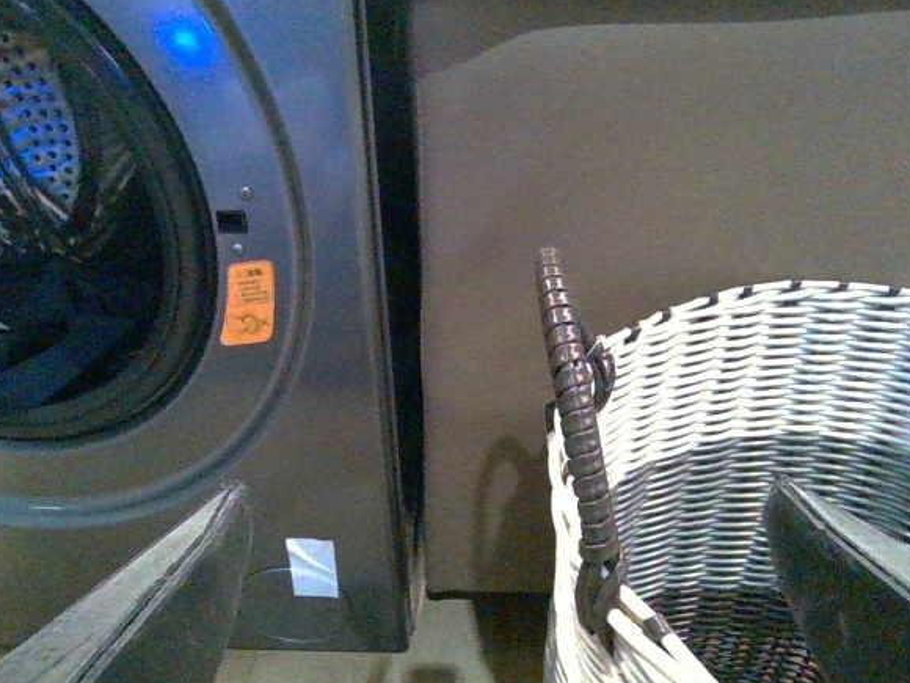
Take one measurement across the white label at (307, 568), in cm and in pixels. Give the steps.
True span ~ 3.9 cm
Edges: (290, 570), (334, 566)
Span in the image = sqrt((334 - 290)**2 + (570 - 566)**2) = 44 px
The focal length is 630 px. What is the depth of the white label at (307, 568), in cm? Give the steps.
Distance from the camera = focal length * true span / span in the image = 630 * 3.9 / 44 = 55.8 cm
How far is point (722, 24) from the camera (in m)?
0.335
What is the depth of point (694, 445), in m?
0.437
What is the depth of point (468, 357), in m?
0.452
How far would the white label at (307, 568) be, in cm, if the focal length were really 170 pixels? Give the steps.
Distance from the camera = focal length * true span / span in the image = 170 * 3.9 / 44 = 15.1 cm
